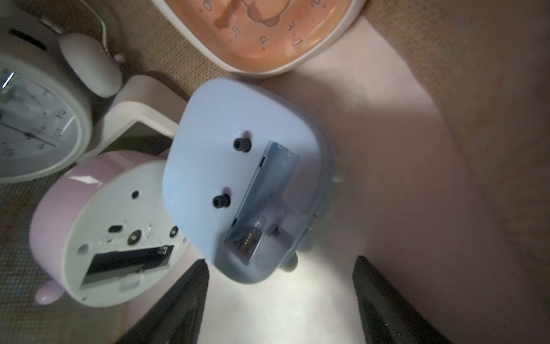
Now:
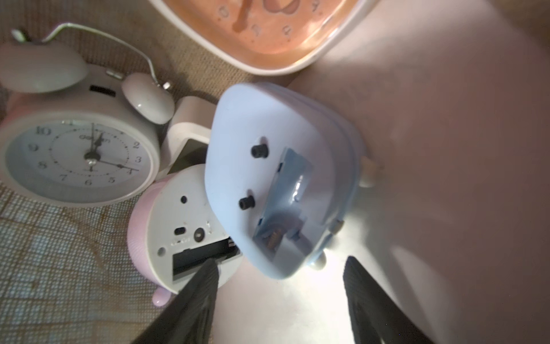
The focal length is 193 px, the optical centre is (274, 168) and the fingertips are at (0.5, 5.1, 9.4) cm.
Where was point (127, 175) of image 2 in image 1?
[35, 150]
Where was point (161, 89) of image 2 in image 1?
[110, 59]
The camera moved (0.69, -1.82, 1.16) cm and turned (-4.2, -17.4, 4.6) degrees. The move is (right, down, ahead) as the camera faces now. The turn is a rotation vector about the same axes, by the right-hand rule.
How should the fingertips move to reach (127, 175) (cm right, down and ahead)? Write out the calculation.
Same point in image 1: (35, 150)
Lens distortion: small, but non-square pixels can throw off triangulation
Depth by eye ≈ 14.0 cm
Right of the camera = (x - centre x) · depth / focal length = (127 - 274) · 14.0 / 193 = -10.7 cm
Down from the camera = (y - centre y) · depth / focal length = (175 - 168) · 14.0 / 193 = 0.5 cm
Offset = (right, down, depth) - fingertips = (-10.7, 0.5, 14.0) - (0.5, 5.1, 9.4) = (-11.2, -4.6, 4.6) cm
Is that point where the fingertips would close? no
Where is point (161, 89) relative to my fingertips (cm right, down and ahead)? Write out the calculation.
Same point in image 1: (110, 59)
Lens distortion: small, but non-square pixels can throw off triangulation
Depth by eye ≈ 12.9 cm
Right of the camera ≈ -7.6 cm
Down from the camera ≈ -4.9 cm
Offset = (right, down, depth) - fingertips = (-7.6, -4.9, 12.9) - (0.5, 5.1, 9.4) = (-8.1, -10.0, 3.5) cm
Is that point where the fingertips would close? no
